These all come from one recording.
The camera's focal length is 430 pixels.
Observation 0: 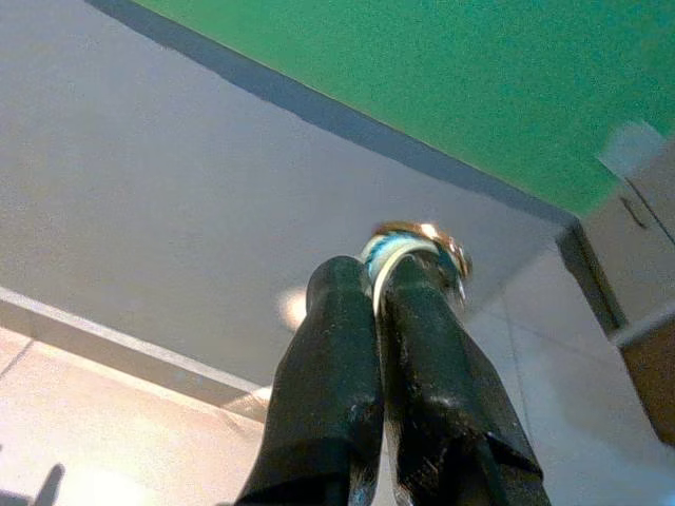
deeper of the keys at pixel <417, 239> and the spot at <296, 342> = the keys at pixel <417, 239>
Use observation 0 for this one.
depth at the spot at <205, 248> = 0.55 metres
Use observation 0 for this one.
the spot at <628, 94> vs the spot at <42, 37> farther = the spot at <42, 37>
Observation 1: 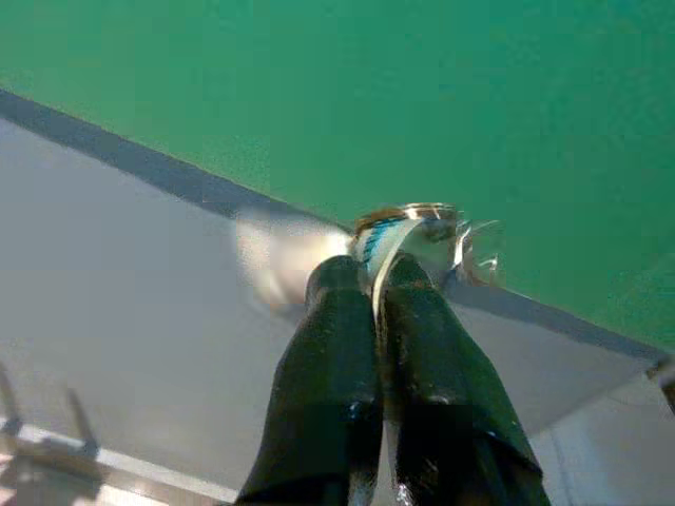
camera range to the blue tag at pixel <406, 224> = 0.10 metres
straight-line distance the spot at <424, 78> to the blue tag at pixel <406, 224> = 0.12 metres
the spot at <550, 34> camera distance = 0.17 metres
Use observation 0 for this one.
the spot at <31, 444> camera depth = 0.67 metres
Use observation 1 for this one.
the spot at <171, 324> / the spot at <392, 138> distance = 0.26 metres
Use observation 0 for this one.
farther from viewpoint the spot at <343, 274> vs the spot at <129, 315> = the spot at <129, 315>
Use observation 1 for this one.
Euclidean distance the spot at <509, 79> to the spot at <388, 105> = 0.05 metres
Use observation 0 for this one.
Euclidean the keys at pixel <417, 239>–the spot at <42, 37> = 0.47 metres
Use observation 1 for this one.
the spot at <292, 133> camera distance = 0.22 metres
